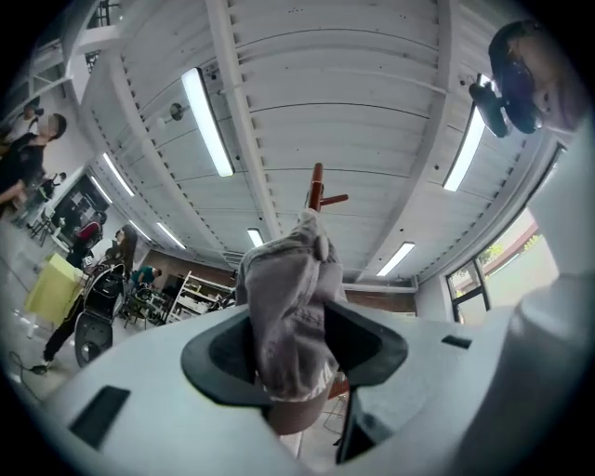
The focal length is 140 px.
pixel (395,277) camera distance - 11 ft
pixel (416,293) depth (from camera) - 10 ft
farther of pixel (380,167) and pixel (306,109) - pixel (380,167)
distance from camera to pixel (204,210) - 9 ft
distance pixel (306,109) to pixel (416,293) - 15 ft
pixel (269,176) or pixel (210,210) in front - pixel (269,176)
